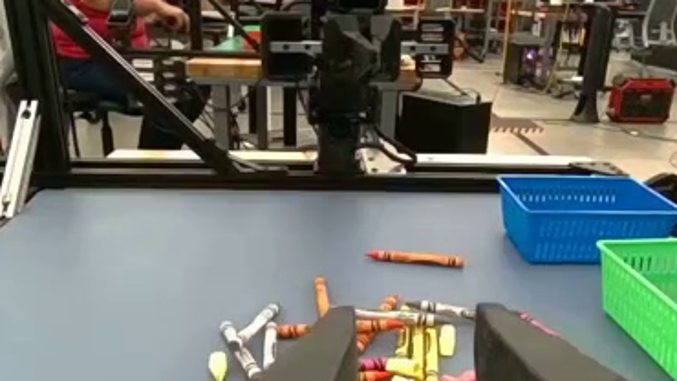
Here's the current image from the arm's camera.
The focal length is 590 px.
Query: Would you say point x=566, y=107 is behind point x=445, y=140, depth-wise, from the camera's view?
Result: Yes
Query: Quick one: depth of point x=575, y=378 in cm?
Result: The camera is 7 centimetres from point x=575, y=378.
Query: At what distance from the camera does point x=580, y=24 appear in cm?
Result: It's roughly 397 centimetres from the lens.
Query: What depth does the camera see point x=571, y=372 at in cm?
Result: I'd estimate 7 centimetres.
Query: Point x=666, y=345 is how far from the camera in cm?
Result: Somewhere near 39 centimetres.
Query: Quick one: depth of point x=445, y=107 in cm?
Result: I'd estimate 246 centimetres.
